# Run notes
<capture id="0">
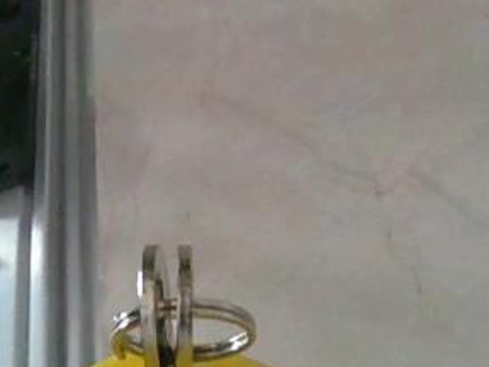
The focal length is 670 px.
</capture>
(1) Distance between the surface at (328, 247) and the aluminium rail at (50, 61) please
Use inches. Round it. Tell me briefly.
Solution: Approximately 10 inches.
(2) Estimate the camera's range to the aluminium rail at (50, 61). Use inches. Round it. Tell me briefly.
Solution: About 18 inches from the camera.
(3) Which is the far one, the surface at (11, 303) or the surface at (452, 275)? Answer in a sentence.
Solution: The surface at (11, 303) is more distant.
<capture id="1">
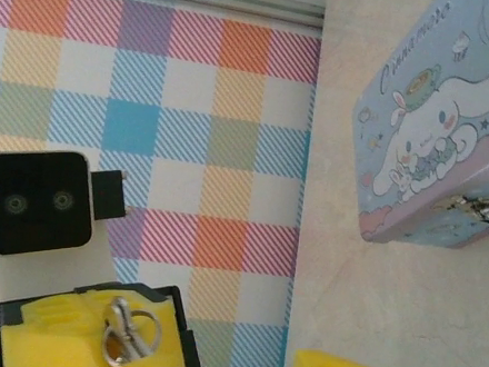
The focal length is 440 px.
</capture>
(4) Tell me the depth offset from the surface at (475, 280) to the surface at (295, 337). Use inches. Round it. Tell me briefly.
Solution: Around 13 inches, I think.
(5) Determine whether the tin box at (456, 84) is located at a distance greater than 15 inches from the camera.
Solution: No
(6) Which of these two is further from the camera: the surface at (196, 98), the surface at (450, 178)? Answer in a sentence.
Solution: The surface at (196, 98) is further.
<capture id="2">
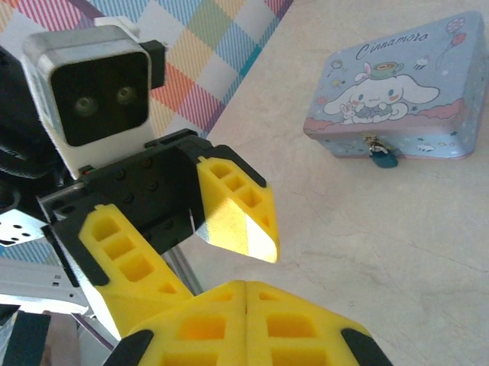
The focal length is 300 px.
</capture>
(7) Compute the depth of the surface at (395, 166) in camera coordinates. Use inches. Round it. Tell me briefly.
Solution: Approximately 14 inches.
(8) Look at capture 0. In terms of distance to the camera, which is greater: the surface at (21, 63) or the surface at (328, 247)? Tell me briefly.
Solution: Farther: the surface at (21, 63)
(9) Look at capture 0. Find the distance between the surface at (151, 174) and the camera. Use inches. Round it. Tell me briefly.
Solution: 15 inches or so.
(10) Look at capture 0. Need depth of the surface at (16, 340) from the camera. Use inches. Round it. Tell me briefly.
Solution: Close to 14 inches.
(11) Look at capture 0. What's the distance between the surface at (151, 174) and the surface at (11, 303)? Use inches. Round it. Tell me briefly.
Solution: 4 inches
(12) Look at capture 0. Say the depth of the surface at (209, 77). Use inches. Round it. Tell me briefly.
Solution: Approximately 16 inches.
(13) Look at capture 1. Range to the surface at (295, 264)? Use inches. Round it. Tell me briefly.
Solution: Roughly 30 inches.
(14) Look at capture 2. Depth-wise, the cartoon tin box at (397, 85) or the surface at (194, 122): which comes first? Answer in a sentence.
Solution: The cartoon tin box at (397, 85) is the nearer one.
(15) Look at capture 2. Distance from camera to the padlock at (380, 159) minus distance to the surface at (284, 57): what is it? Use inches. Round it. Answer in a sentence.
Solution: My estimate is -11 inches.
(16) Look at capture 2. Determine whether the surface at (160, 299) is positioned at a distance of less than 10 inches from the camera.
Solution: Yes
